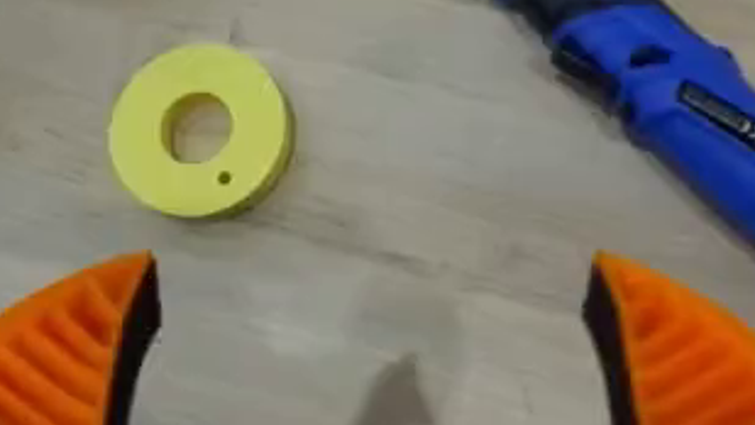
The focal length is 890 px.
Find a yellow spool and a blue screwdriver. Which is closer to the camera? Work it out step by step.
Yellow spool: at (208, 189), depth ≈ 42.8 cm
Blue screwdriver: at (660, 76), depth ≈ 38.5 cm
Depths: 38.5 < 42.8
Answer: blue screwdriver
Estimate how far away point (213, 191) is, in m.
0.428
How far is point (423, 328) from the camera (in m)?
0.414
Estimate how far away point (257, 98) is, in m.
0.435
